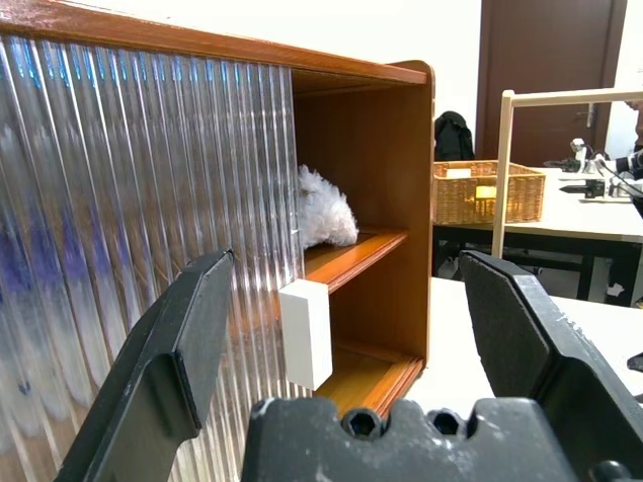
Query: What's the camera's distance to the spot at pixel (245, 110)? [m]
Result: about 0.214 m
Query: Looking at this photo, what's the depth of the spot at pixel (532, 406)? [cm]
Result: about 6.3 cm
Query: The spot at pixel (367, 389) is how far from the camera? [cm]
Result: about 41.9 cm
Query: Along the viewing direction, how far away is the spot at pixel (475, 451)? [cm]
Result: about 5.7 cm
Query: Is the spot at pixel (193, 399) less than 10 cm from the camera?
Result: yes
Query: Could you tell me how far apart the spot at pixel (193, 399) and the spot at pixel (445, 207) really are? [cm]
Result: about 101.3 cm
